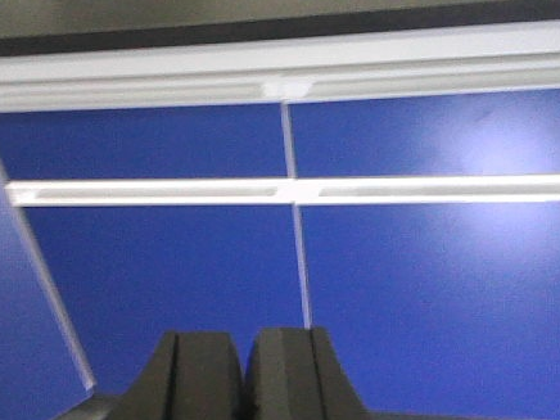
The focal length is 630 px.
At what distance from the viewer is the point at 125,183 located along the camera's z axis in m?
0.82

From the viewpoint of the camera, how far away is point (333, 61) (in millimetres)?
674

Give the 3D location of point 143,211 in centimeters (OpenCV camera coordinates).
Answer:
(-18.5, 0.2, 84.5)

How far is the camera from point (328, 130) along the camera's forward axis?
0.74m

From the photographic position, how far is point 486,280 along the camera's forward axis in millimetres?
852

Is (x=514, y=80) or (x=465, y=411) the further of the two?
(x=465, y=411)

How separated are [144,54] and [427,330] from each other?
1.805 ft

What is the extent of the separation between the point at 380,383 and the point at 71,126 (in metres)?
0.61

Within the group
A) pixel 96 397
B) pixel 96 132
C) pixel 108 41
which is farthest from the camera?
pixel 96 397

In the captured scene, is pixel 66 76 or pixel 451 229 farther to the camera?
pixel 451 229

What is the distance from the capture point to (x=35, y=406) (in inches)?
40.68

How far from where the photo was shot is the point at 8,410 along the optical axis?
1.00 metres

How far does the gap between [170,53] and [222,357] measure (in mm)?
620

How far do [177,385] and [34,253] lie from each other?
878 mm

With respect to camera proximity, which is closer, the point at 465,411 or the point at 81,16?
the point at 81,16

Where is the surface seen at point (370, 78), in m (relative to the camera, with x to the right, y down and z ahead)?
(0.098, -0.142, 0.692)

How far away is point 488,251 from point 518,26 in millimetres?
306

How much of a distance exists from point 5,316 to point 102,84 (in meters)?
0.41

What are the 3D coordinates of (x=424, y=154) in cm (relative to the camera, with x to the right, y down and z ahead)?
(16.7, -6.4, 74.4)

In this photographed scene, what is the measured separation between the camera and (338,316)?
0.93m

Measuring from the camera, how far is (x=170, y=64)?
2.282 ft

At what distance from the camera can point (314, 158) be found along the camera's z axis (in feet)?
2.51

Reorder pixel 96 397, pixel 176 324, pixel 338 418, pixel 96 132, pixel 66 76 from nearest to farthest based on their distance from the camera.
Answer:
1. pixel 338 418
2. pixel 66 76
3. pixel 96 132
4. pixel 176 324
5. pixel 96 397
